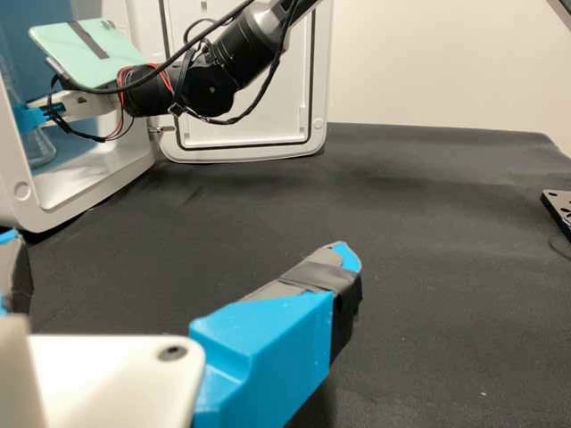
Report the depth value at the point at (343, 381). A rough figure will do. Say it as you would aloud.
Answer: ten inches
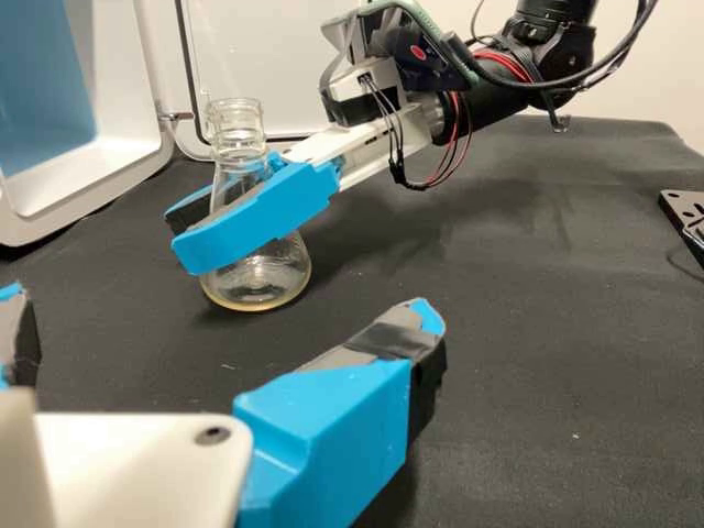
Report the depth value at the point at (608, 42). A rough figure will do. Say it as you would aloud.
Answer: twenty-eight inches
